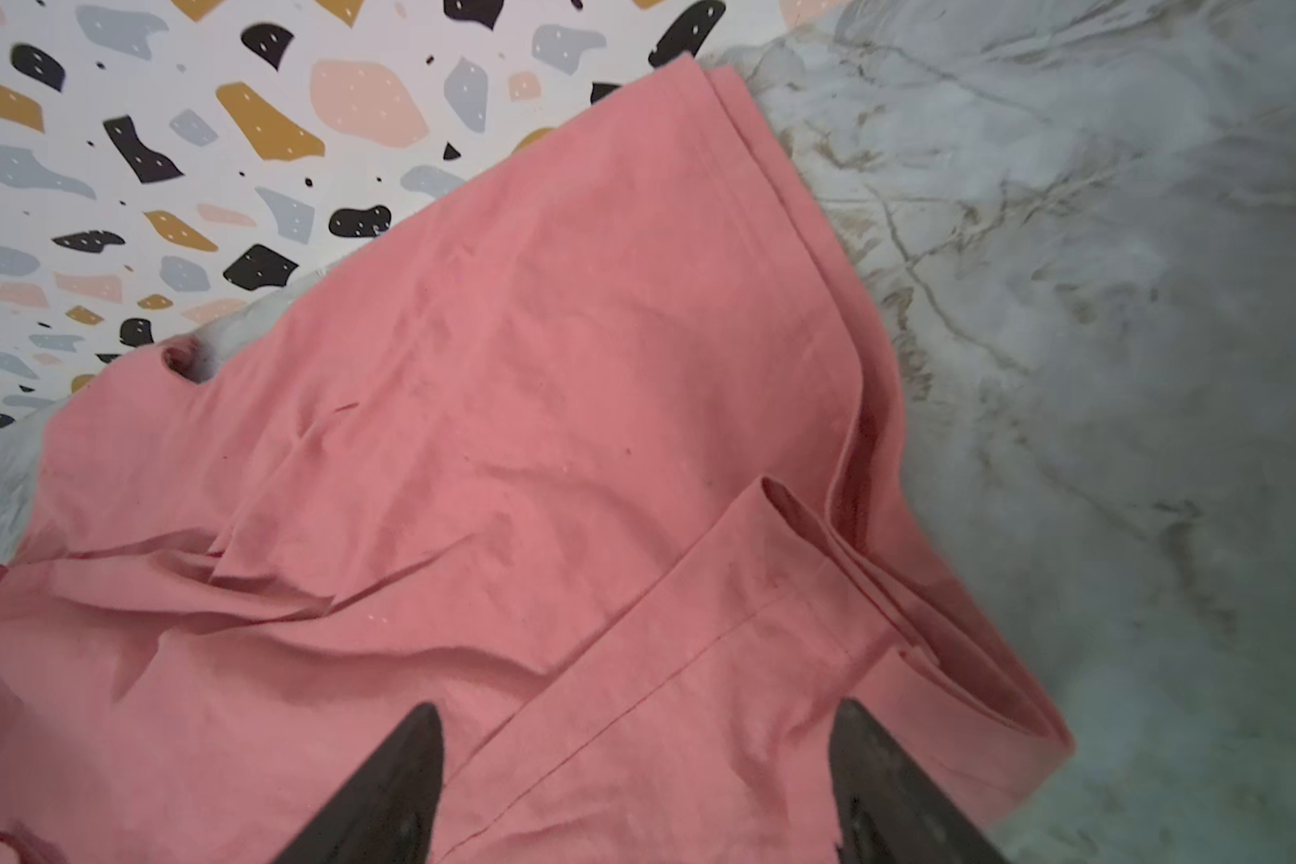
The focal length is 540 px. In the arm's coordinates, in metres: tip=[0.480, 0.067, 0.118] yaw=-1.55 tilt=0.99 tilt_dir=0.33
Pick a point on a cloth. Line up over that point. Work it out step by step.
Cloth: at (528, 495)
Going straight down, the gripper lands at: (755, 716)
Gap right in the picture ~ -0.094 m
Gap up in the picture ~ 0.082 m
Picture right, in the arm's axes = (cos(yaw), sin(yaw)) = (cos(-1.55), sin(-1.55)) = (0.021, -1.000)
Picture up, in the arm's axes = (-sin(yaw), cos(yaw)) = (1.000, 0.021)
Move = gap right * picture right + gap up * picture up = -0.094 * (0.021, -1.000) + 0.082 * (1.000, 0.021) = (0.080, 0.096) m
Goal = tip + move = (0.480, 0.067) + (0.080, 0.096) = (0.560, 0.163) m
Distance to move = sqrt(0.080**2 + 0.096**2) = 0.125 m
Lined up to begin with (within 0.02 m)? 0.125 >= 0.02, so no
